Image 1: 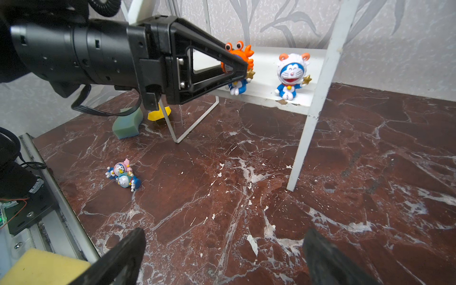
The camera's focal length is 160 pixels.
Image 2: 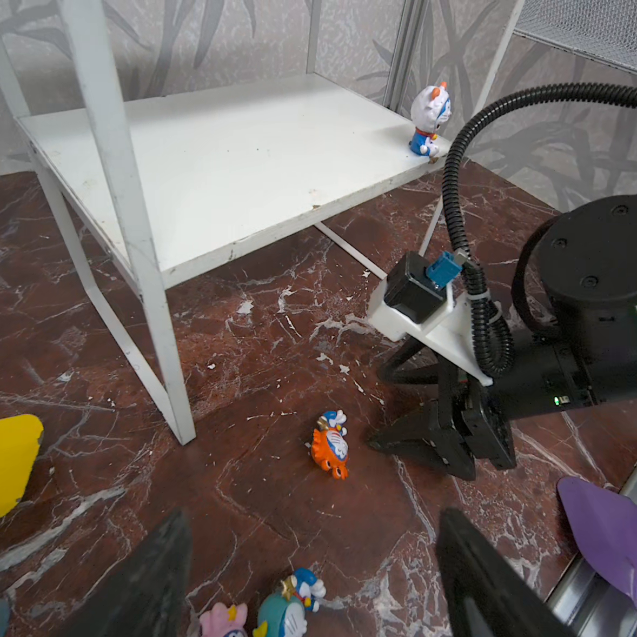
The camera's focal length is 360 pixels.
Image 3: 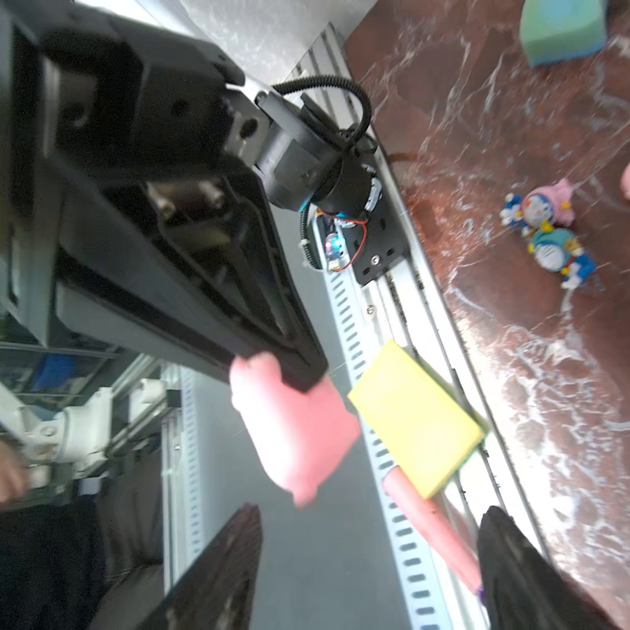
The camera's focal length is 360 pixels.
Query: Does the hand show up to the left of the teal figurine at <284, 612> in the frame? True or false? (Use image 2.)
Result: False.
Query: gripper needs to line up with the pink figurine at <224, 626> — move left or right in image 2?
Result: left
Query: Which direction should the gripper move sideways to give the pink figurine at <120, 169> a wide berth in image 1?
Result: right
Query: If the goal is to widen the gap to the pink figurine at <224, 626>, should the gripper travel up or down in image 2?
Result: up
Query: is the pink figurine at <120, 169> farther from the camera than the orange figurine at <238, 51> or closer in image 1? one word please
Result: farther
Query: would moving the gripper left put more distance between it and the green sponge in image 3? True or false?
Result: True.
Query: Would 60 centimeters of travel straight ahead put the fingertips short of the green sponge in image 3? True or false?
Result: False.
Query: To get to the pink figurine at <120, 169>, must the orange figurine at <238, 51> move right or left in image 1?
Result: left
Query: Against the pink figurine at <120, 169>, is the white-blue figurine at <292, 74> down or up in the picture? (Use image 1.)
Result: up
